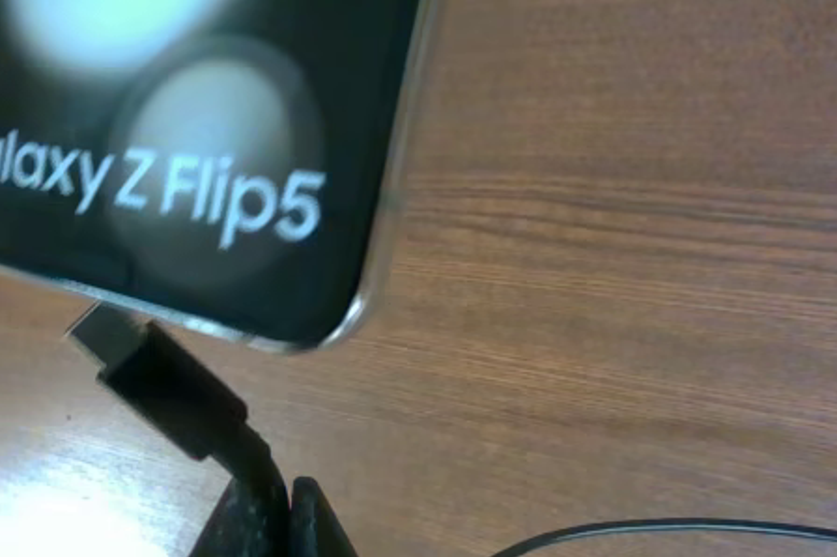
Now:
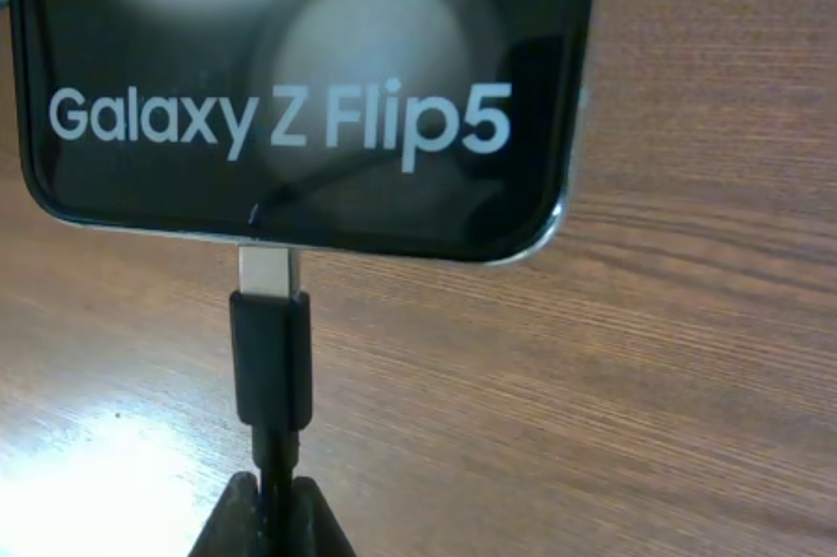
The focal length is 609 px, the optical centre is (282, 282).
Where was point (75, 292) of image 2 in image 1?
[21, 309]
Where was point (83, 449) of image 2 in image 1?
[36, 455]
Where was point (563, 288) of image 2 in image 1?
[440, 254]
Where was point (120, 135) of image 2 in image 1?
moved
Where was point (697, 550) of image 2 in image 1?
[562, 454]
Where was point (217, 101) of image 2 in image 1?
moved
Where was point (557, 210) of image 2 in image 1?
moved
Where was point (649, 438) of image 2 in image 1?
[517, 368]
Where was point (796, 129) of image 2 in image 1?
[599, 111]
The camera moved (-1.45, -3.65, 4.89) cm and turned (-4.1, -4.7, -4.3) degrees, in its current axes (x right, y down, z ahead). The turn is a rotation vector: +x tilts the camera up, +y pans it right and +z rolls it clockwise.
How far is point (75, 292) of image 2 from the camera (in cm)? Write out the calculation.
Same point in image 1: (21, 309)
Lens distortion: small
Corrected for the turn = (21, 309) rotated by (4.1, 4.7, 4.3) degrees = (78, 248)
Disparity in y = 248 - 292 = -44 px
Pixels from centre = 248 - 282 = -34 px
Depth = (focal length * move down - pixels from centre * move ahead) / disparity = (609 * (-3.65) - (-34) * 4.89) / (-44) = (-2222.85 - (-166.26)) / (-44) = -2056.59 / (-44) = 46.7 cm
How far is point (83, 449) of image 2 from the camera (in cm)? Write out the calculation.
Same point in image 1: (36, 455)
Lens distortion: small
Corrected for the turn = (36, 455) rotated by (4.1, 4.7, 4.3) degrees = (86, 388)
Disparity in y = 388 - 449 = -61 px
Pixels from centre = 388 - 282 = 106 px
Depth = (focal length * move down - pixels from centre * move ahead) / disparity = (609 * (-3.65) - 106 * 4.89) / (-61) = (-2222.85 - 518.34) / (-61) = -2741.19 / (-61) = 44.9 cm
